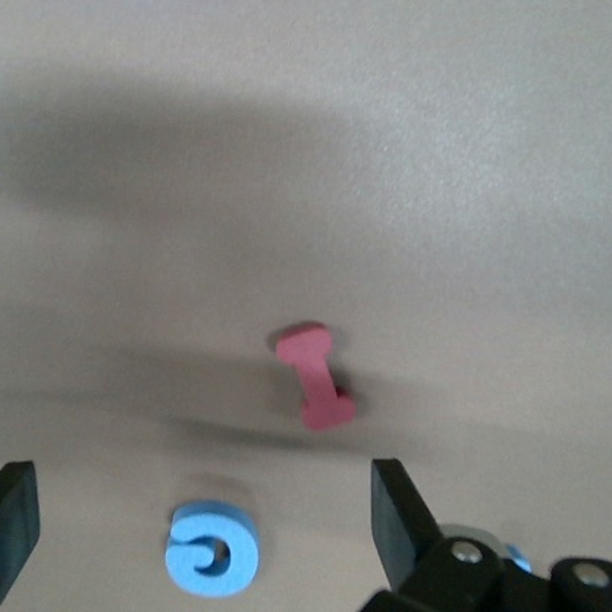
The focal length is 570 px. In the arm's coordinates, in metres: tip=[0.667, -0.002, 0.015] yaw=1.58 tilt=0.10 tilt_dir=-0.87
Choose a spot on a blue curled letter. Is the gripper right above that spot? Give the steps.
Blue curled letter: at (201, 524)
Where the gripper would land: (212, 438)
Gap right in the image ≈ -0.003 m
Gap up in the image ≈ -0.027 m
Image right, in the arm's axes = (cos(yaw), sin(yaw)) = (cos(1.58), sin(1.58)) = (-0.009, 1.000)
Image up, in the arm's axes = (-sin(yaw), cos(yaw)) = (-1.000, -0.009)
Move = gap right * image right + gap up * image up = -0.003 * (-0.009, 1.000) + (-0.027) * (-1.000, -0.009) = (0.027, -0.003) m
Target = tip + move = (0.667, -0.002) + (0.027, -0.003) = (0.694, -0.005) m
Length of the move = sqrt(0.027^2 + (-0.003)^2) = 0.027 m
Lined up (within 0.02 m)? 0.027 >= 0.02, so no
